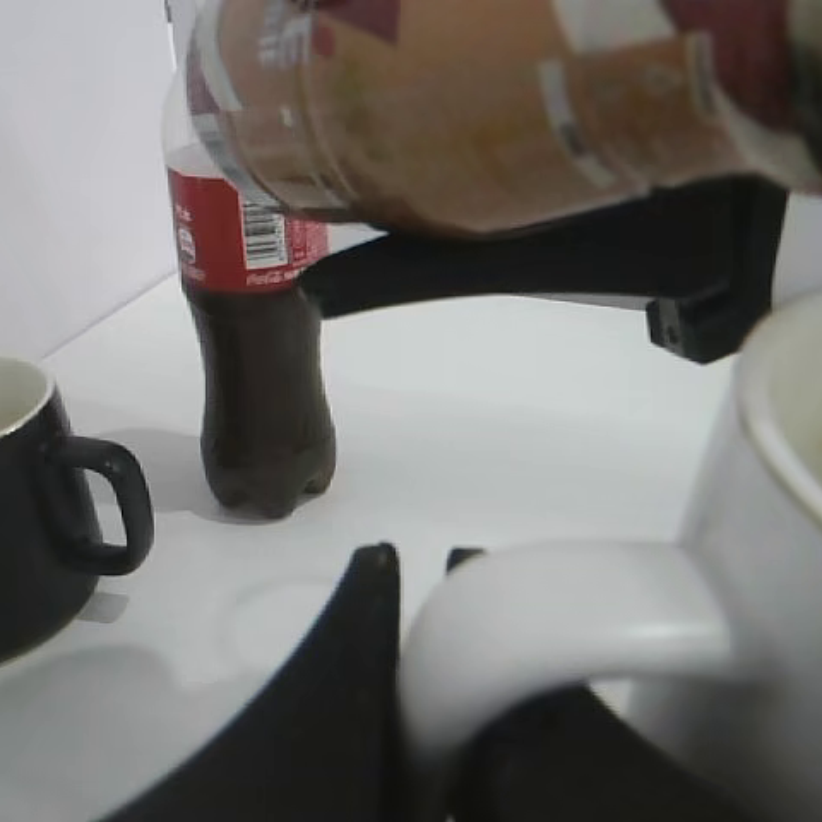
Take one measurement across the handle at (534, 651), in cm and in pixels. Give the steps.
True size: about 3.1 cm
Opposite edges: (401, 716), (697, 573)
Apparent size = sqrt((697 - 401)^2 + (716 - 573)^2) = 329 px
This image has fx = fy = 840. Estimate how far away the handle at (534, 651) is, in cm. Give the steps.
Depth = focal length * true size / apparent size = 840 * 3.1 / 329 = 7.9 cm
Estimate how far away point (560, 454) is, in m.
0.435
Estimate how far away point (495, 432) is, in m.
0.455
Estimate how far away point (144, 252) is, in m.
0.626
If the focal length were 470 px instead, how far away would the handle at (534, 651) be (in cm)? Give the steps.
Depth = focal length * true size / apparent size = 470 * 3.1 / 329 = 4.4 cm
